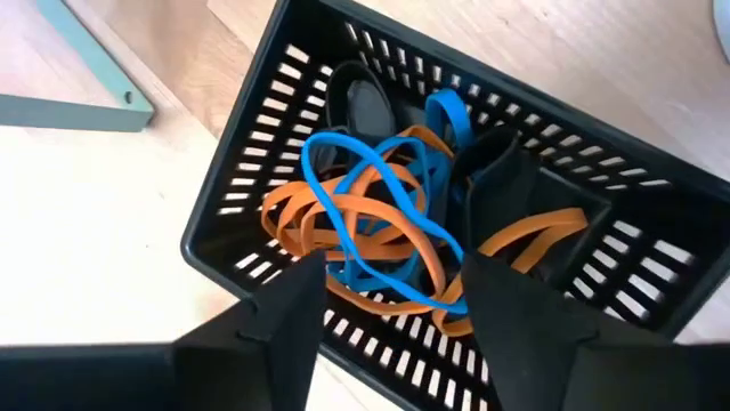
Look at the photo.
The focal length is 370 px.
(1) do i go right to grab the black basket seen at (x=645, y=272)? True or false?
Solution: True.
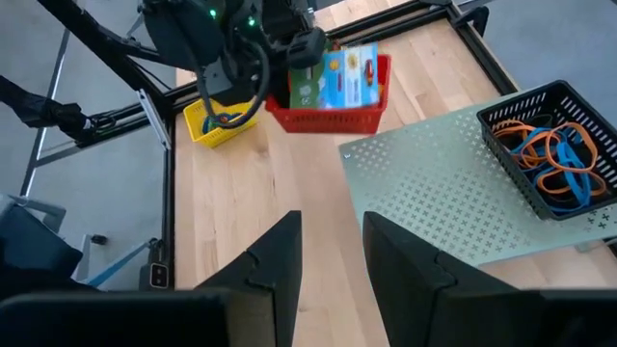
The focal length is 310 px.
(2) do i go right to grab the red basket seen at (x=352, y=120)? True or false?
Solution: True.
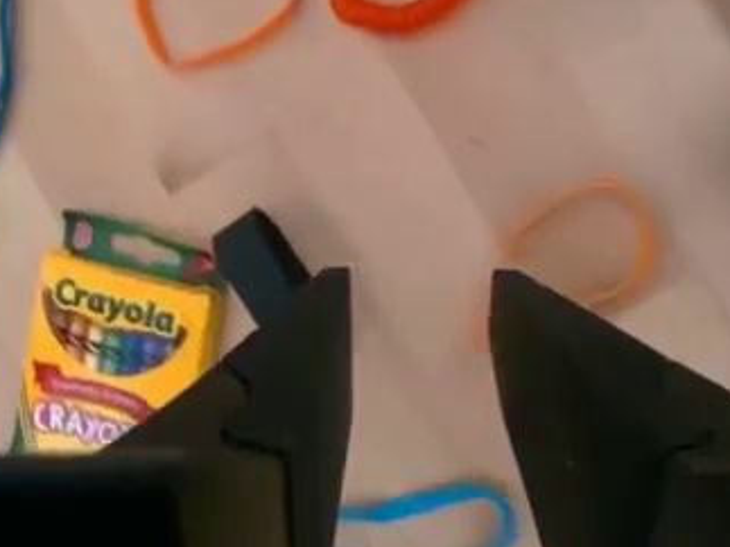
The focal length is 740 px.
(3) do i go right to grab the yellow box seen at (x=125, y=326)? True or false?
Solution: False.
